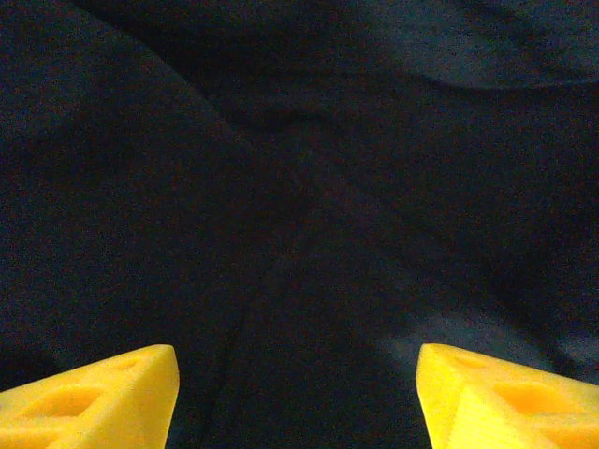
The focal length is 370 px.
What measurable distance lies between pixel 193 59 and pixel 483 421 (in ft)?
0.554

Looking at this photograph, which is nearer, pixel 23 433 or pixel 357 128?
pixel 23 433

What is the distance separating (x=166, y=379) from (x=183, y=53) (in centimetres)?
13.8

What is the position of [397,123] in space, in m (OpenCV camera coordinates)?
(0.051, -0.051, 0.182)

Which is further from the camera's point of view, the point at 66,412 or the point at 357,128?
the point at 357,128

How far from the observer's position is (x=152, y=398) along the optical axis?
79mm

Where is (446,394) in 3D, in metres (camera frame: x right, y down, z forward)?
(0.032, 0.036, 0.077)

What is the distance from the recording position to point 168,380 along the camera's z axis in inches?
3.47

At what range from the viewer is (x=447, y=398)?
77 millimetres

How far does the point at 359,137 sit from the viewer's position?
7.04 inches

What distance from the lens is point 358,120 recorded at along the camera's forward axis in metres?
0.179

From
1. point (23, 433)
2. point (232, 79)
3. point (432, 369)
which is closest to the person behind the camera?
point (23, 433)

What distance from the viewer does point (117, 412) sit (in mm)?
64

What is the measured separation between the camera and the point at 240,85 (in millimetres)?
174

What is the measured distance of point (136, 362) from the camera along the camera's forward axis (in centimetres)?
8.0

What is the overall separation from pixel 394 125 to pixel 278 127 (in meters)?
0.058

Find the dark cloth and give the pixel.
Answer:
(309, 187)

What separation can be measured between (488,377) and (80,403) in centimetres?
8.1
